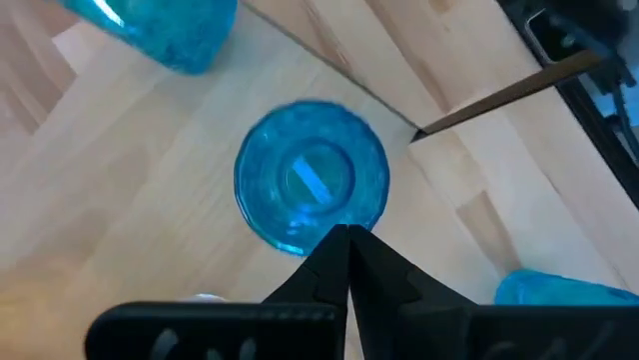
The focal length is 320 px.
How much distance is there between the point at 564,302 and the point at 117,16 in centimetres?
28.3

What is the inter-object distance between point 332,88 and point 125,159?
14.0 cm

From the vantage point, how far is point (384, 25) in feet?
0.86

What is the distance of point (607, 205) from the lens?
0.28 meters

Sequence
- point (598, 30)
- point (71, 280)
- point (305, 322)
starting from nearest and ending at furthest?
point (305, 322), point (71, 280), point (598, 30)

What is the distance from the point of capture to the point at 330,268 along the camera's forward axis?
73 mm

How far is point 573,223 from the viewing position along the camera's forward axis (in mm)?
274

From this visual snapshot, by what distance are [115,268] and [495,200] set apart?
0.29m

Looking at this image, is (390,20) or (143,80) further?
(390,20)

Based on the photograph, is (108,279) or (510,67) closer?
(108,279)

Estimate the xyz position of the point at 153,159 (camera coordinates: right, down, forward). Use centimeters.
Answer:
(-10.7, -1.5, 20.4)

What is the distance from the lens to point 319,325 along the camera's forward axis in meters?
0.04

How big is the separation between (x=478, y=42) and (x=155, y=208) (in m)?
0.28

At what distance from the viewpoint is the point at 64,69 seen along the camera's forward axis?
9.58 inches

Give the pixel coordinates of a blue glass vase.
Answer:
(312,178)

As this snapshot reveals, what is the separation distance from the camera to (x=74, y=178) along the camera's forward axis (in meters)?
0.20

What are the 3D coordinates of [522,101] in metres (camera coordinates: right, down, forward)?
(0.170, -0.069, 0.272)

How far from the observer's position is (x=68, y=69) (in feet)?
0.80
